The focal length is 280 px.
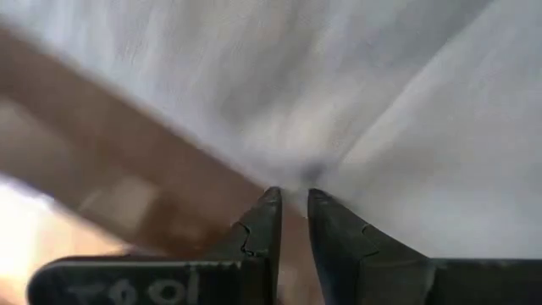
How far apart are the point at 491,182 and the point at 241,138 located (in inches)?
3.52

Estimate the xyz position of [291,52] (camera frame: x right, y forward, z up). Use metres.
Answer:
(0.006, 0.086, 0.032)

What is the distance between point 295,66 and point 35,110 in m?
0.12

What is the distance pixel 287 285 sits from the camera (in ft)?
0.45

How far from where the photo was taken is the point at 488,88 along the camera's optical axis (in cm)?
7.9

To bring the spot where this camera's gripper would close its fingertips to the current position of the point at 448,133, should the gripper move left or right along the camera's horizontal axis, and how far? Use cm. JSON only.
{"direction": "right", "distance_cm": 4.7}

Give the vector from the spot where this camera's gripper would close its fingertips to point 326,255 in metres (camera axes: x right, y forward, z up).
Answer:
(0.006, -0.029, -0.010)

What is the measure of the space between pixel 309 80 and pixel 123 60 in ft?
0.23

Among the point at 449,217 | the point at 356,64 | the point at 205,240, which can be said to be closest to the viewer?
the point at 356,64

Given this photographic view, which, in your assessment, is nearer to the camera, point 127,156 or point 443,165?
point 443,165

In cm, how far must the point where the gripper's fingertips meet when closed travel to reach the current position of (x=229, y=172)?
3.1

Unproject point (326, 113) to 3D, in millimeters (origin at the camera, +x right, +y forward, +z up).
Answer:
(18, 93, 14)

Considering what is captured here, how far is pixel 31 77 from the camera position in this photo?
11.1cm

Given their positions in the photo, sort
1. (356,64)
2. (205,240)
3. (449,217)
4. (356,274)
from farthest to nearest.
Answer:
(205,240) → (449,217) → (356,64) → (356,274)

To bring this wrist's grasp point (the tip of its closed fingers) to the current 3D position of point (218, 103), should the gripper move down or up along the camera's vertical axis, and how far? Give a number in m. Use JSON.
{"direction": "up", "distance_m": 0.038}

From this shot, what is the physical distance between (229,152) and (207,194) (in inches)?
1.02

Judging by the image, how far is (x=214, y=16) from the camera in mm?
85

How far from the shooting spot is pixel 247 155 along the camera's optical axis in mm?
108

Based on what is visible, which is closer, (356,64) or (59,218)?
(356,64)

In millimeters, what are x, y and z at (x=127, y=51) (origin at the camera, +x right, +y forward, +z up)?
(-52, 98, 37)

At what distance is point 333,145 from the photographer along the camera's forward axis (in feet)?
0.32

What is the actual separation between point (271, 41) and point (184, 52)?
3.1 centimetres

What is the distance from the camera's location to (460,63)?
0.08 m

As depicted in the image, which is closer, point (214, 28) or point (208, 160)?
point (214, 28)

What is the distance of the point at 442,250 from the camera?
112mm

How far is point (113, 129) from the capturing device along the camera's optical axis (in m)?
0.12
